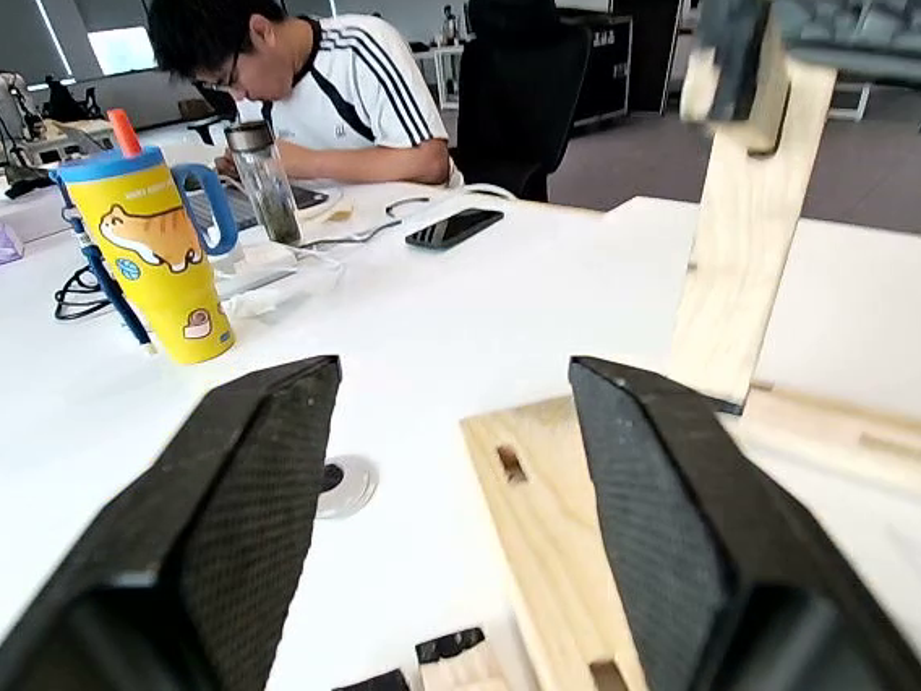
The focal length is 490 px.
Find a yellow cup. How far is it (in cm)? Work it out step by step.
Pixel: (133, 208)
Edge pixels: (128, 157), (226, 348)
Size in pixels = √((226 - 128)² + (348 - 157)²) = 215 px
Real size ≈ 20.2 cm
Depth = focal length × real size / size in pixels = 490 × 20.2 / 215 = 46.0 cm
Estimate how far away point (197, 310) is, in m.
0.502
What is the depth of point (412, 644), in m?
0.252
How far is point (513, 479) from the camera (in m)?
0.278
